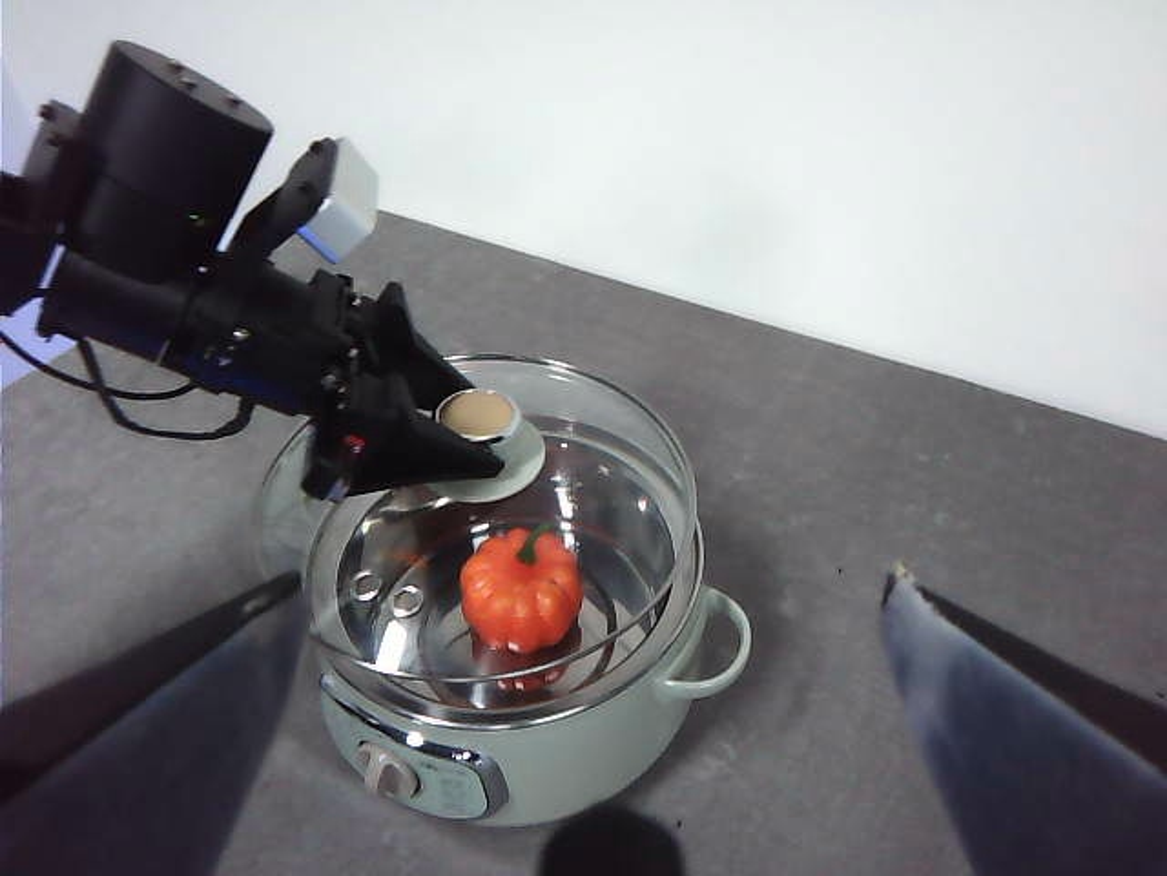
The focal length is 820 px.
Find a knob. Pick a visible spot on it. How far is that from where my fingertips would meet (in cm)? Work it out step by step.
Where the fingertips would meet: at (597, 593), depth ≈ 13.4 cm
Knob: at (391, 776), depth ≈ 43.7 cm
Ahead = object depth - fingertip depth = 43.7 - 13.4 = 30.3 cm
Right of the fingertips ≈ -10.9 cm
Down from the fingertips ≈ 15.5 cm
Total distance = √(ahead² + right² + down²) = √(30.3² + (-10.9)² + 15.5²) = 35.7 cm
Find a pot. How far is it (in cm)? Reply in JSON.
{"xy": [456, 729], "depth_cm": 41.1}
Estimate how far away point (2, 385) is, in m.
0.820
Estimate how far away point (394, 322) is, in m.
0.448
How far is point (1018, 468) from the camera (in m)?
0.726
